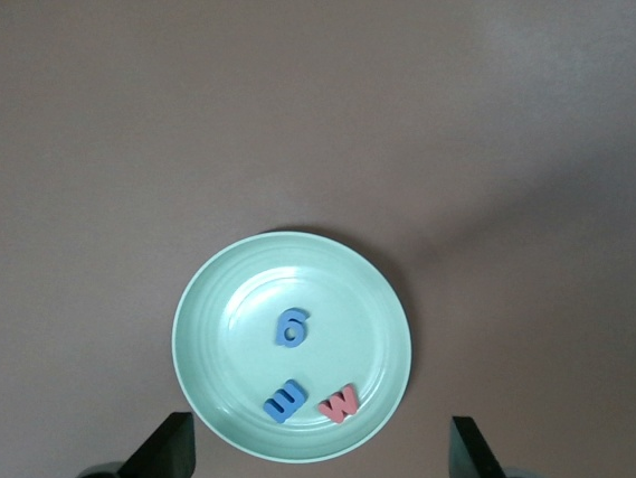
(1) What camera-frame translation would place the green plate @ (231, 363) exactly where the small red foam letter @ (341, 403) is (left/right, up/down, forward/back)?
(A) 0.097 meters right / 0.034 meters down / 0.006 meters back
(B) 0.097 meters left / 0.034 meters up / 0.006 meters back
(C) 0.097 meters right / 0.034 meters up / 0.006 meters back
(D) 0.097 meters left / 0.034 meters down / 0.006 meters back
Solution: A
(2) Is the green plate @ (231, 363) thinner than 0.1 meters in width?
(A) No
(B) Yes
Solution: A
